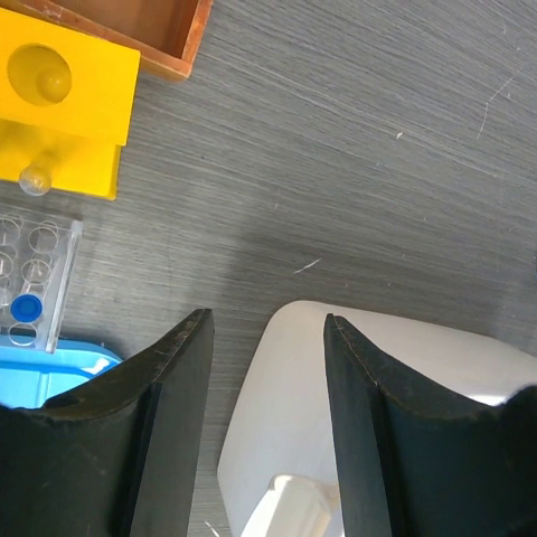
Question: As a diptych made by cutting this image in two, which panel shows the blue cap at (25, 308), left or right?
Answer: left

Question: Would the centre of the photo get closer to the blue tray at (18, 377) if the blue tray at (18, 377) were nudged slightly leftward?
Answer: no

